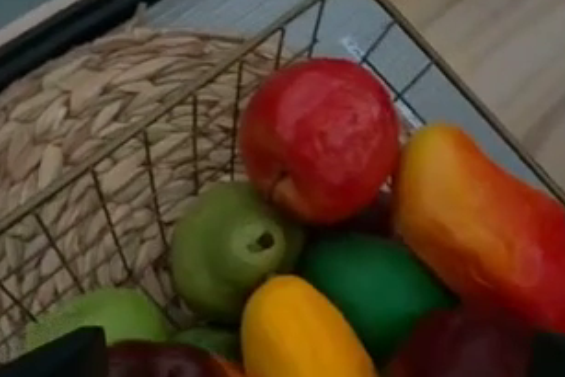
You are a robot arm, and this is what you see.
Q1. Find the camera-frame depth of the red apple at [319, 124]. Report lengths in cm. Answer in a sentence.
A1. The red apple at [319, 124] is at a depth of 27.3 cm.

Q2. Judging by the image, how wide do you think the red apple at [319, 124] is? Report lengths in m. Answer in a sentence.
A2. The real-world width of the red apple at [319, 124] is close to 0.074 m.

